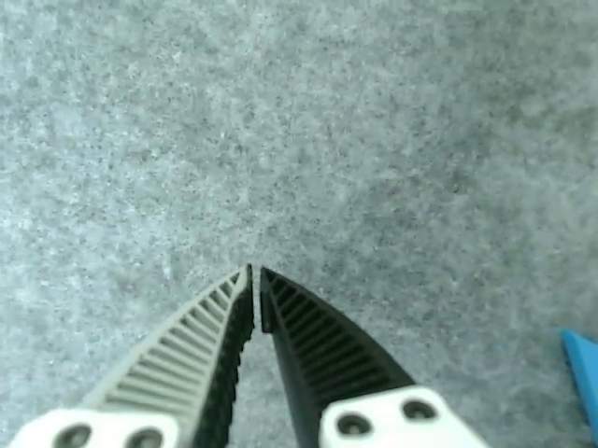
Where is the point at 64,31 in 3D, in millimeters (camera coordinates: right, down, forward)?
(-76, -64, 139)

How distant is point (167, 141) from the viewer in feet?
0.467

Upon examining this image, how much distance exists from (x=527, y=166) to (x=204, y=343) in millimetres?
120

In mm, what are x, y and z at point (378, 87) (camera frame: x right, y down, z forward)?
(27, -46, 141)

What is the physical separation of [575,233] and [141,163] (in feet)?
0.494

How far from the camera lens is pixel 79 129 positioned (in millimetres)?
142

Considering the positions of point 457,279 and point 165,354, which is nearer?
point 165,354

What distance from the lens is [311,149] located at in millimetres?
142

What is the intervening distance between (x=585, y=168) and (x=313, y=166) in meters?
0.093

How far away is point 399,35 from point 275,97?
0.150 feet

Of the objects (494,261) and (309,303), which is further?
(494,261)

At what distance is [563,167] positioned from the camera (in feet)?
0.473

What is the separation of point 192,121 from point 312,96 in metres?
0.041

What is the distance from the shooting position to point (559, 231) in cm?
14.6

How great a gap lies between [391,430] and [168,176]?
0.107m

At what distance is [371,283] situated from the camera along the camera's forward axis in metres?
0.147

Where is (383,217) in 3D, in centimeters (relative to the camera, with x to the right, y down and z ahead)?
(2.9, -0.2, 14.5)

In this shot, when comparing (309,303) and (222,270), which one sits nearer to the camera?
(309,303)

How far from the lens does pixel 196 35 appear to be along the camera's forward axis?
0.138 meters

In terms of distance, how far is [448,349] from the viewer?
14.9 cm

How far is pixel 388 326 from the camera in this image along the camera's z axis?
149 millimetres
